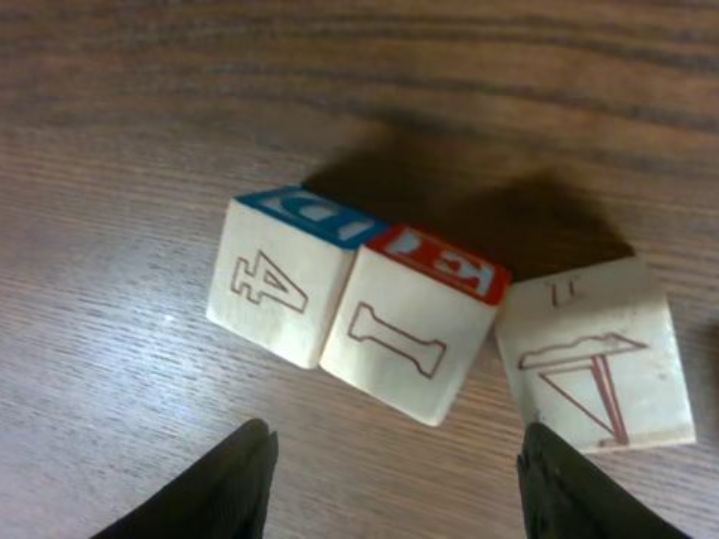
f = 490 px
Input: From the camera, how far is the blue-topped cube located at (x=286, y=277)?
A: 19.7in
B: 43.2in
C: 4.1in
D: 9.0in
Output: C
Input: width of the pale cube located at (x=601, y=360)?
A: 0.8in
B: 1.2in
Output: B
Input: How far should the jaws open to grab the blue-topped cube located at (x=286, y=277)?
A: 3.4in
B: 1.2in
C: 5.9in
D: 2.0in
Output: B
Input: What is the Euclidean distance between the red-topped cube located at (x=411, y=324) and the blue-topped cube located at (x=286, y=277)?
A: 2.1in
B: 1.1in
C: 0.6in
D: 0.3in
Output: B
